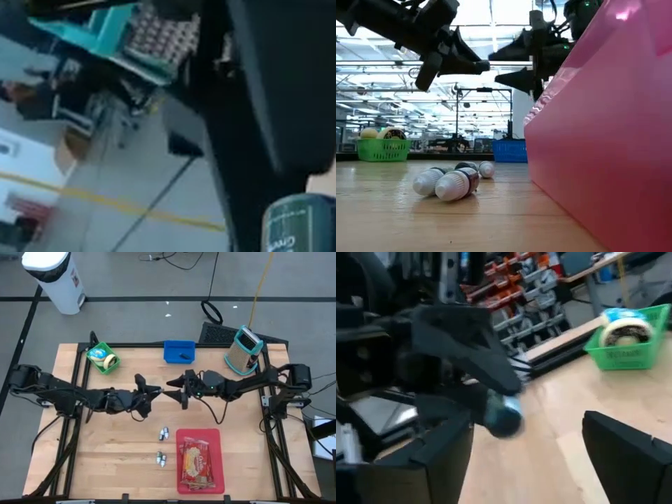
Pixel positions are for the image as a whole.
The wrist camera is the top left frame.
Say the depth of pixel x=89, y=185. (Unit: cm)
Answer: 534.0 centimetres
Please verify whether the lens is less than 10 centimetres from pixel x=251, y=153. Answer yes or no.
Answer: no
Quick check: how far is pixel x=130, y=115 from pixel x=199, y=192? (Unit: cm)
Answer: 205.6 centimetres
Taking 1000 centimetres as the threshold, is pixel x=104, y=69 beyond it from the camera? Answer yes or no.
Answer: no
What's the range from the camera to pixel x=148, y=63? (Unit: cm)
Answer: 50.7 centimetres
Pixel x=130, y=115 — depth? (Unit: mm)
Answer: 5034 millimetres
